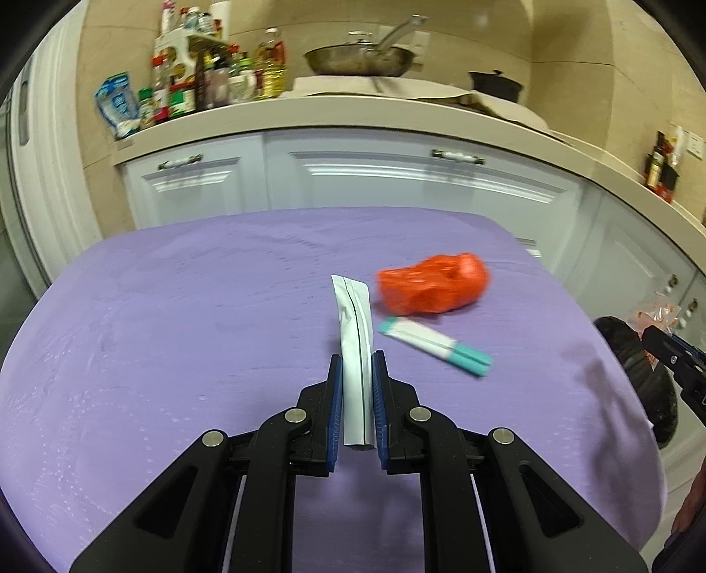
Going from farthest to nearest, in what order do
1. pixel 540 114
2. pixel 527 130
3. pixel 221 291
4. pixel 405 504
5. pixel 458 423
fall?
pixel 540 114 > pixel 527 130 > pixel 221 291 > pixel 458 423 > pixel 405 504

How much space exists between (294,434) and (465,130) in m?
0.563

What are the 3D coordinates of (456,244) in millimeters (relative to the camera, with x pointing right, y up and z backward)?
(124, 64, -319)

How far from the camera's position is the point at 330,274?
262 millimetres

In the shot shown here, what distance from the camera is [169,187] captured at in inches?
19.14

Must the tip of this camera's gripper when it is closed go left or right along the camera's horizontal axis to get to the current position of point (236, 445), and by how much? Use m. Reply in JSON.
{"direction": "left", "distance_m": 0.036}

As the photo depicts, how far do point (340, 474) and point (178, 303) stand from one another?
8.24 inches

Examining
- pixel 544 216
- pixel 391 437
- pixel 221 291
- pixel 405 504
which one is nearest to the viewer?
pixel 391 437

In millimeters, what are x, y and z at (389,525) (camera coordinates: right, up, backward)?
(17, -120, -103)

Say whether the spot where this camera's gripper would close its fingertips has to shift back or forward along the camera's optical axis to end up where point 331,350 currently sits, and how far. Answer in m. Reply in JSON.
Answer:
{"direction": "forward", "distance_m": 0.063}

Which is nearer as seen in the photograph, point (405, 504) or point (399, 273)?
point (405, 504)

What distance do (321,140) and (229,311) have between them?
0.402 m

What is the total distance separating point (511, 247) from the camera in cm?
33.2

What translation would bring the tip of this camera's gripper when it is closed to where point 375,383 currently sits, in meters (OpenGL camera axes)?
(0.007, 0.000, 0.027)

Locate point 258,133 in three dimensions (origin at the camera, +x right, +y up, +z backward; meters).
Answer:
(-0.194, 0.319, -0.437)

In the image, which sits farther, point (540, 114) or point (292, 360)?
point (540, 114)

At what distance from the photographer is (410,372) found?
181 mm

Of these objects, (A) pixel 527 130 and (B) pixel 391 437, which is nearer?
(B) pixel 391 437

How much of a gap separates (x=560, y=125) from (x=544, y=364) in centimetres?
99.8

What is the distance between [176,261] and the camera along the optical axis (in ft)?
0.895

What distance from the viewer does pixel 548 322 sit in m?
0.218

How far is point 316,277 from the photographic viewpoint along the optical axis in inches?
10.18

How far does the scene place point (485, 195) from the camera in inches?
21.25

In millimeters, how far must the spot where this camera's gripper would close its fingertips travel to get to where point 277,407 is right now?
66

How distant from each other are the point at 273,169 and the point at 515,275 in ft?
1.590

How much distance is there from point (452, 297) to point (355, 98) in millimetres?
414

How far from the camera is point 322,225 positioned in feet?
1.125
